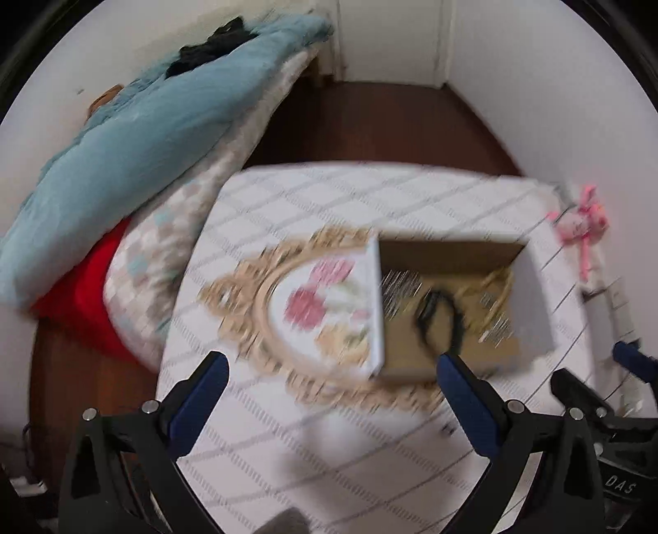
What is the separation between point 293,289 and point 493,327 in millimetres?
232

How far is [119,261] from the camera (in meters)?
0.272

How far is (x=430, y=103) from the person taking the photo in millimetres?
1409

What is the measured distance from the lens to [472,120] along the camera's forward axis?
1258 mm

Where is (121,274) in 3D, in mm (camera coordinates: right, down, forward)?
(-300, -7, 268)

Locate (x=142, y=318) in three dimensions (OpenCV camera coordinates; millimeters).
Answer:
(-262, 54, 274)

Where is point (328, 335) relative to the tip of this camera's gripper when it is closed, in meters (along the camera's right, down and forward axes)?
(-0.002, 0.023, 0.122)

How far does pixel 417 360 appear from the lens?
9.11 inches

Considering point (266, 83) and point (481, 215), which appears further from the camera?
point (266, 83)

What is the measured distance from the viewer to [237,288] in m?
0.284

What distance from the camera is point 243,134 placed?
19.00 inches

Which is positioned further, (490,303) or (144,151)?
(144,151)

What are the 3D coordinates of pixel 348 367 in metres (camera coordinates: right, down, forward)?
(0.016, 0.086, 0.235)

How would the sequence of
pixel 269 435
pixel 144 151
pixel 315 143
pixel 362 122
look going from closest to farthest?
pixel 269 435 < pixel 144 151 < pixel 315 143 < pixel 362 122

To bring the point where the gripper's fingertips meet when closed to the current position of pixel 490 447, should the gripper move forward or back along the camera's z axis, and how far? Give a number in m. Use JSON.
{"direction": "back", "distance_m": 0.076}

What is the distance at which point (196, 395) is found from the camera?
76 millimetres

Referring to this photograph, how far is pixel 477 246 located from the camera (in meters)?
0.223

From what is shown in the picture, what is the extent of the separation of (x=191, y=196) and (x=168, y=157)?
0.082 meters

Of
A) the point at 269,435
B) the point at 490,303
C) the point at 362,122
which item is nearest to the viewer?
the point at 269,435

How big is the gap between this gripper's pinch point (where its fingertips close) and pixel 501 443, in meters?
0.096

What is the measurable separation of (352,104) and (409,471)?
1813 mm

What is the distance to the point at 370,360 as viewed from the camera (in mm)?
237

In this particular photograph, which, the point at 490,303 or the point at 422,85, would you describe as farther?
the point at 422,85

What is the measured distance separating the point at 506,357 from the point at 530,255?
0.114 m

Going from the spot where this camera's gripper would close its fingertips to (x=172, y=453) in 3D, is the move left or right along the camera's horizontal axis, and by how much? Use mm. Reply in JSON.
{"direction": "left", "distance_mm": 49}

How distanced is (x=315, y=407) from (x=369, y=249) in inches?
6.11

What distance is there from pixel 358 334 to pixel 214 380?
0.581ft
